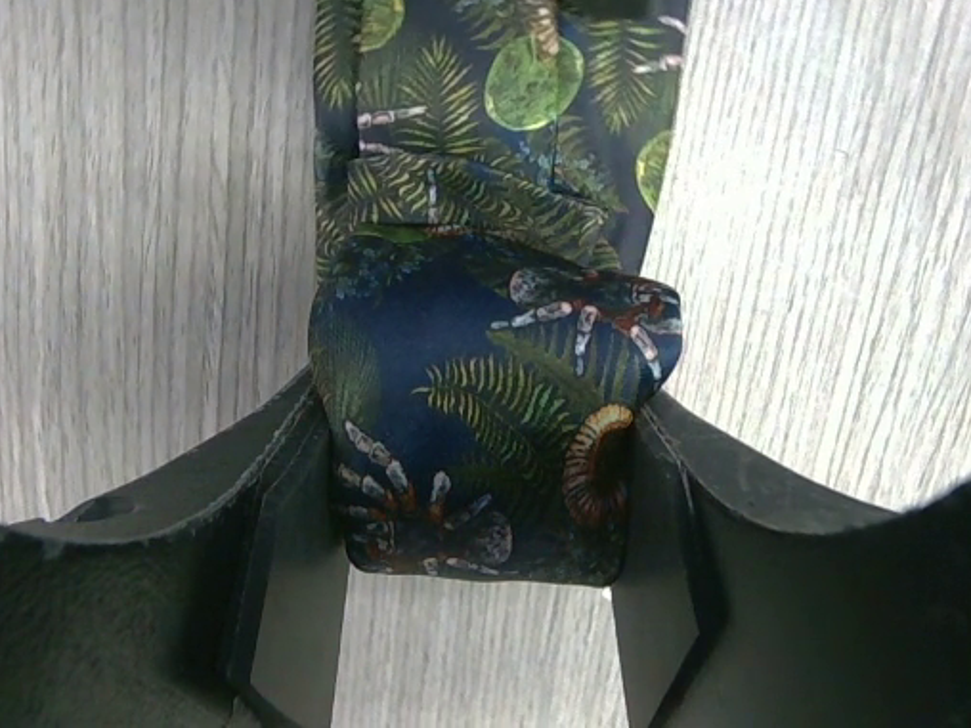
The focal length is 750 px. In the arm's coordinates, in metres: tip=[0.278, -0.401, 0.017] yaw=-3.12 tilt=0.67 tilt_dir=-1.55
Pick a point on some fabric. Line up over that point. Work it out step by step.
Fabric: at (490, 341)
Going straight down, the gripper lands at: (478, 365)
Gap right in the picture ≈ 0.002 m
Gap up in the picture ≈ 0.019 m
Picture right, in the arm's axes = (cos(yaw), sin(yaw)) = (cos(-3.12), sin(-3.12)) = (-1.000, -0.022)
Picture up, in the arm's axes = (-sin(yaw), cos(yaw)) = (0.022, -1.000)
Move = gap right × picture right + gap up × picture up = 0.002 × (-1.000, -0.022) + 0.019 × (0.022, -1.000) = (-0.002, -0.019) m
Target = tip + move = (0.278, -0.401) + (-0.002, -0.019) = (0.276, -0.420) m
Length of the move = √((-0.002)² + (-0.019)²) = 0.019 m
Lined up before moving (within 0.02 m)? 0.019 < 0.02, so yes
